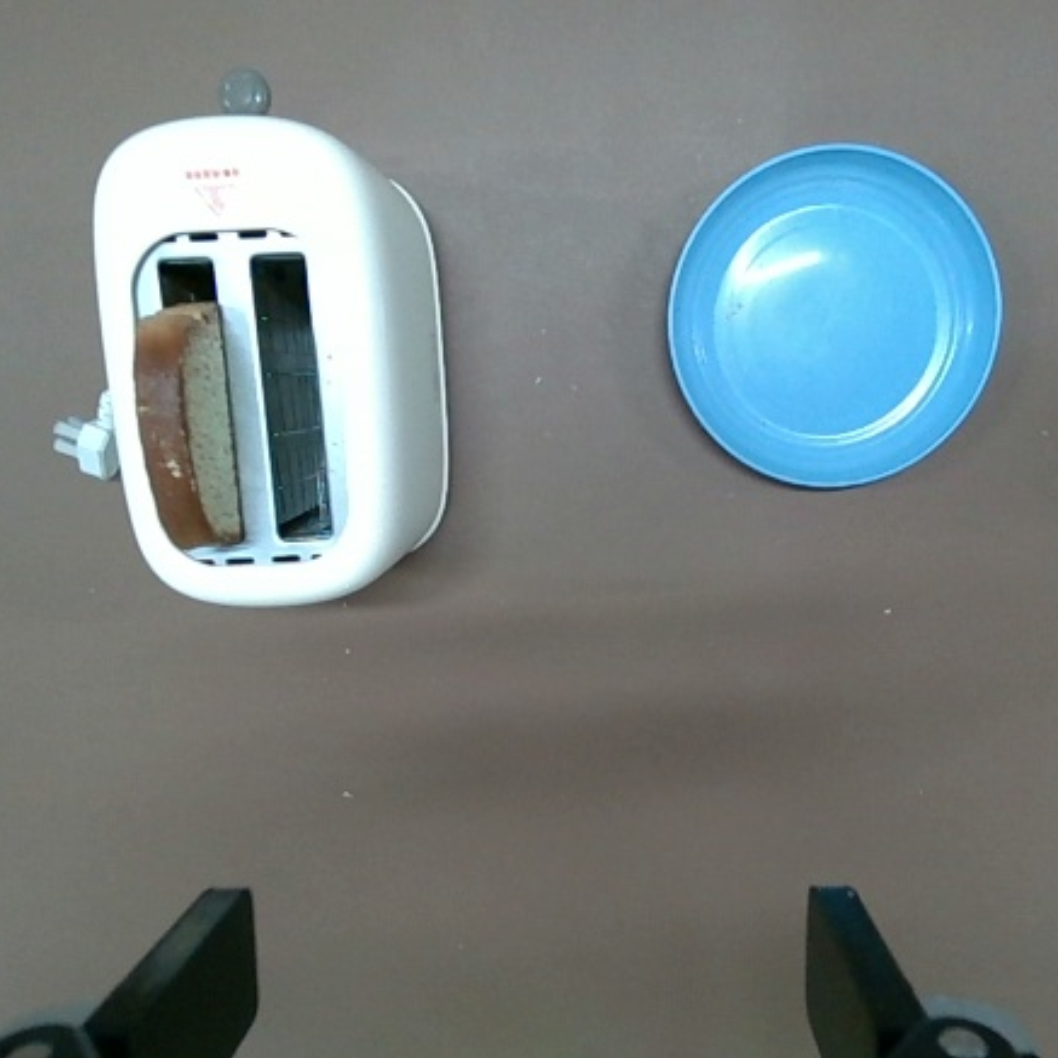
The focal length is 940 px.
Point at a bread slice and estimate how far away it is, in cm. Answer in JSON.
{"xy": [180, 347], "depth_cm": 37.6}
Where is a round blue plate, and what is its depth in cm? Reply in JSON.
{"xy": [836, 286], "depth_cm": 56.6}
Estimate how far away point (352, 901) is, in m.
0.650
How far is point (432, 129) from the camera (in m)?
0.555
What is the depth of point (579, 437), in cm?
59.0
